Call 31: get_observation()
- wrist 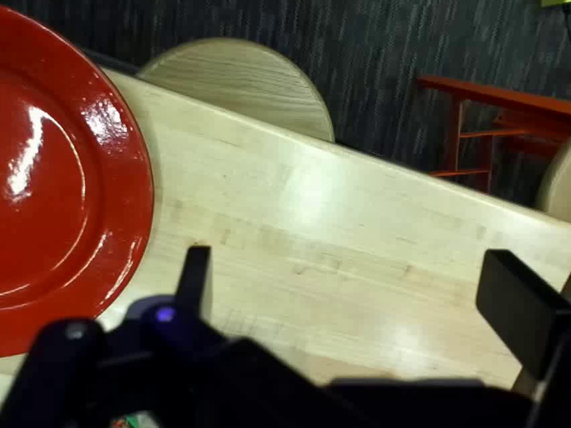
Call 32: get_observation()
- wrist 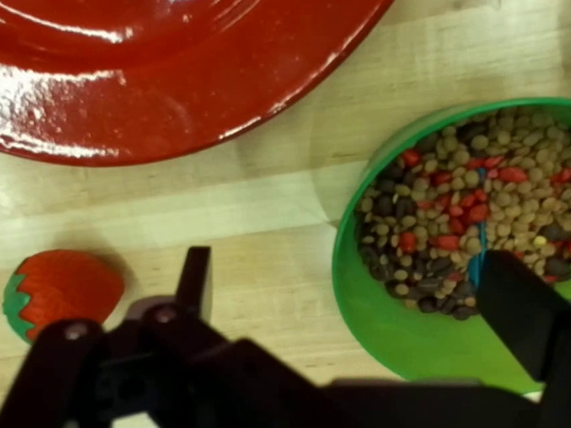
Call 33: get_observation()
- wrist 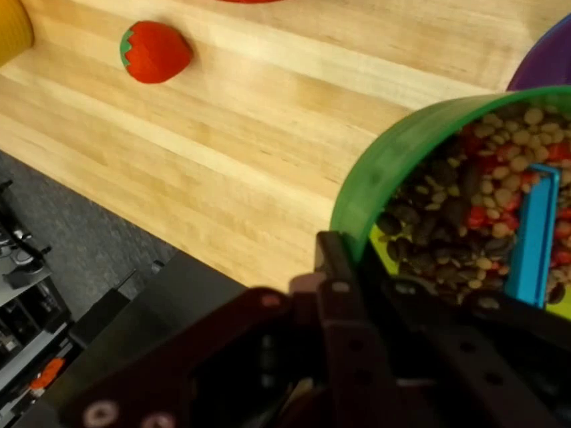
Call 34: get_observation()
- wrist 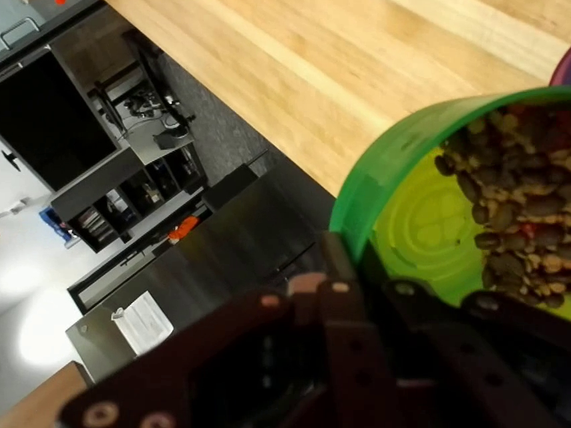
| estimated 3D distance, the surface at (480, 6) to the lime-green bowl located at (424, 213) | 136 mm |
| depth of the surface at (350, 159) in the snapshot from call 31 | 406 mm |
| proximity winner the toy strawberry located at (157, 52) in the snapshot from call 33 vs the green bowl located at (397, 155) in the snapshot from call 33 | the green bowl |
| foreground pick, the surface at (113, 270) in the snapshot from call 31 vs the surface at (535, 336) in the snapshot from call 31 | the surface at (535, 336) in the snapshot from call 31 |
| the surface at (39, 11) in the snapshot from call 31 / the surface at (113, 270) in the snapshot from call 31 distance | 1143 mm |
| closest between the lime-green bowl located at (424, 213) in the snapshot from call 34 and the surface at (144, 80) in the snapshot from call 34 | the lime-green bowl located at (424, 213) in the snapshot from call 34 |
